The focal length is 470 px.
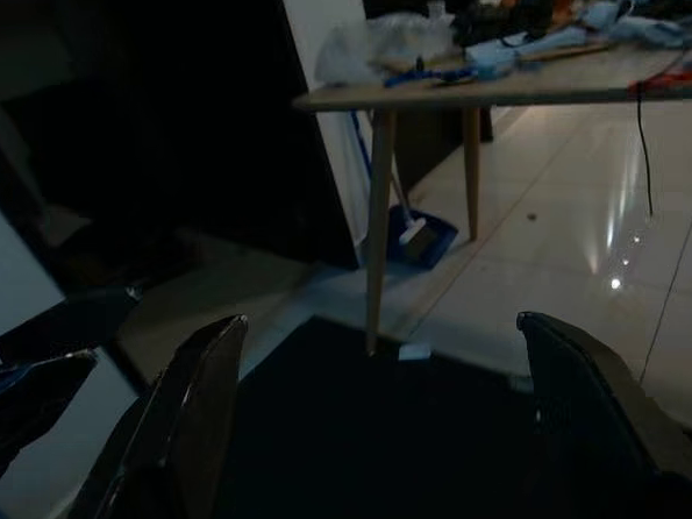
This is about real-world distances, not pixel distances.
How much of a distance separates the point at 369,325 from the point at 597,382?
1.202 meters

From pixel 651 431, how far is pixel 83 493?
81 millimetres

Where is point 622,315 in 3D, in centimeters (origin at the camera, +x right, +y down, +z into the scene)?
(70.0, 14.3, 119.4)

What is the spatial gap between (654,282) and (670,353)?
0.871 ft

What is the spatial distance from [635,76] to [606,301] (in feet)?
2.654

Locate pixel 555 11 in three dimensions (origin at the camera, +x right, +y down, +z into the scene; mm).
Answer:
(409, -485, 923)

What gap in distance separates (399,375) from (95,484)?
1194 mm

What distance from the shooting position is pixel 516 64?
78.3 cm

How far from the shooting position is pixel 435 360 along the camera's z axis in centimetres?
122.6

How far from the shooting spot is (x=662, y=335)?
3.645ft

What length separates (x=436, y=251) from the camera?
1595 millimetres

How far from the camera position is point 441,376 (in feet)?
3.854

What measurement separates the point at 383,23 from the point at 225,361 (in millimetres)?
968

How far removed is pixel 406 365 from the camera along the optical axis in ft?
4.058

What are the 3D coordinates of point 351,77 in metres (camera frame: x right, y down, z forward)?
(0.011, -0.356, 0.925)

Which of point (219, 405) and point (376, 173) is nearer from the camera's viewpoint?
point (219, 405)

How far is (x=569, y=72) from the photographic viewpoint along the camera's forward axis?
675 mm

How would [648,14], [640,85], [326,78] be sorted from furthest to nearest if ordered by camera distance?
[326,78] > [648,14] > [640,85]

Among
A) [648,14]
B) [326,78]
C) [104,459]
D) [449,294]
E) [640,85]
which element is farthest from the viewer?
[449,294]

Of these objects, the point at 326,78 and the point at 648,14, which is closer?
the point at 648,14

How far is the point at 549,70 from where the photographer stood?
0.717m

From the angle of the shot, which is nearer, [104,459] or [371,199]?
[104,459]

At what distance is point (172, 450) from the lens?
66mm
